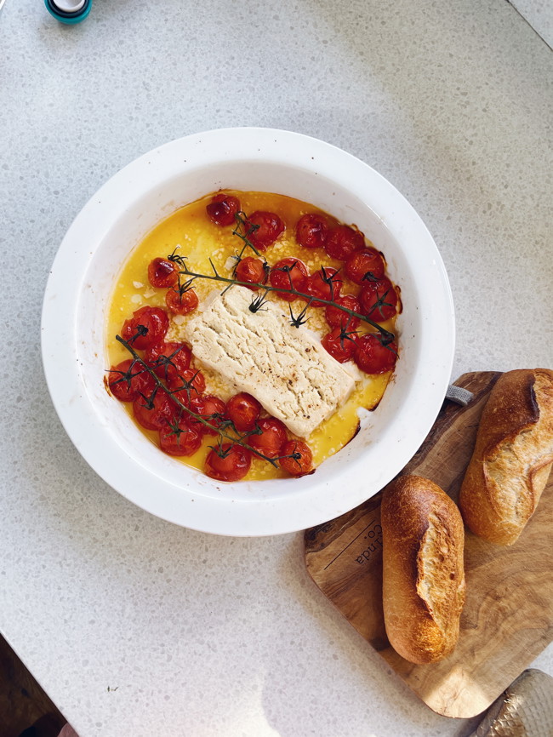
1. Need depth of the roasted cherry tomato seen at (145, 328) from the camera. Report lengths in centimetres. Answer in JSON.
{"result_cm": 64.2}
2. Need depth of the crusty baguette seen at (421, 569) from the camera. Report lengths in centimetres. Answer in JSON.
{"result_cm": 64.2}
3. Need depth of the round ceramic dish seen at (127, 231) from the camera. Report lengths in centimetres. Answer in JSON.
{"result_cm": 64.6}
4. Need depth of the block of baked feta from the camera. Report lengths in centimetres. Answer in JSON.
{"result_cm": 66.2}
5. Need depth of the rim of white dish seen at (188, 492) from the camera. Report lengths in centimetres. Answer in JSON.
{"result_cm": 62.0}
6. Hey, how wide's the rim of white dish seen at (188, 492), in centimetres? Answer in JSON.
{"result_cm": 27.3}
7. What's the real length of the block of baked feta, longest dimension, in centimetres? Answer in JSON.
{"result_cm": 11.7}
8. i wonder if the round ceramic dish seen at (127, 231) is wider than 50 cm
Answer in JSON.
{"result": false}
